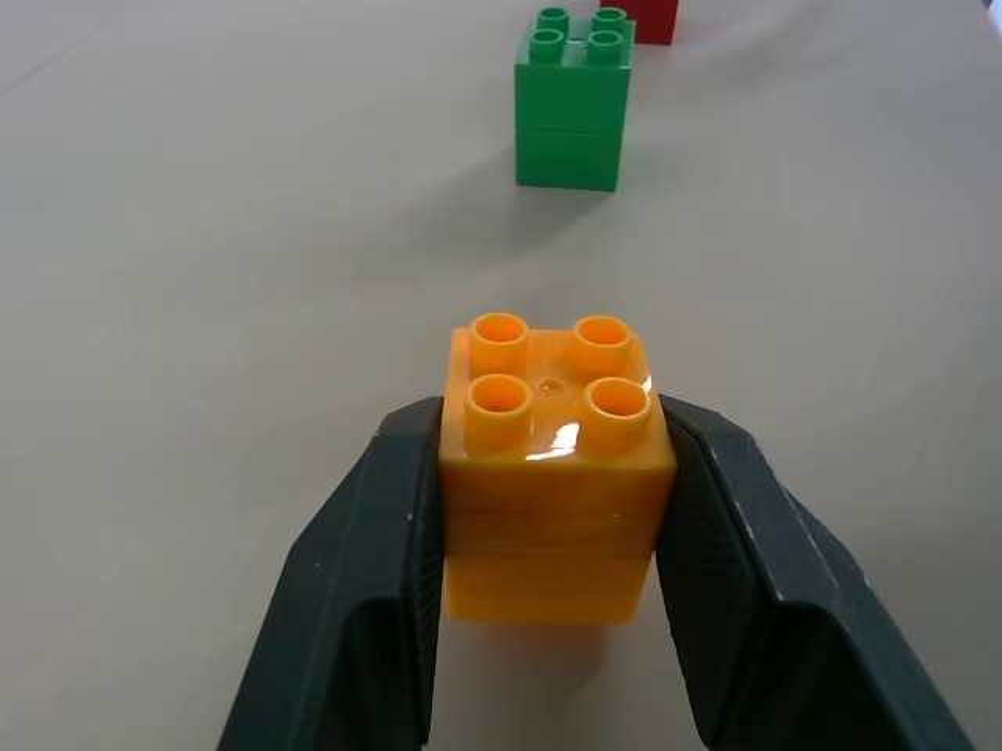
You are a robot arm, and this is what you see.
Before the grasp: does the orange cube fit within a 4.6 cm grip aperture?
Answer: Yes.
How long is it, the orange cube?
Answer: 4.5 cm.
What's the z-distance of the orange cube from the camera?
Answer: 7.9 cm.
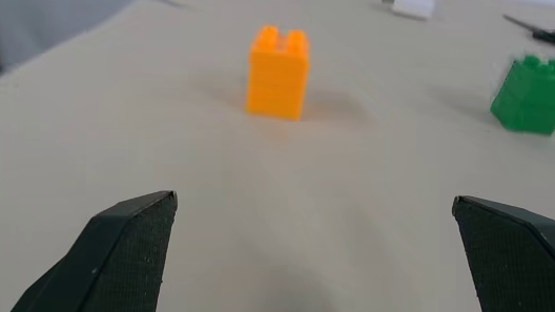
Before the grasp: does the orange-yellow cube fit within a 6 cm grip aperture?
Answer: Yes.
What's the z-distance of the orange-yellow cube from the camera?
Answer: 22.1 cm.
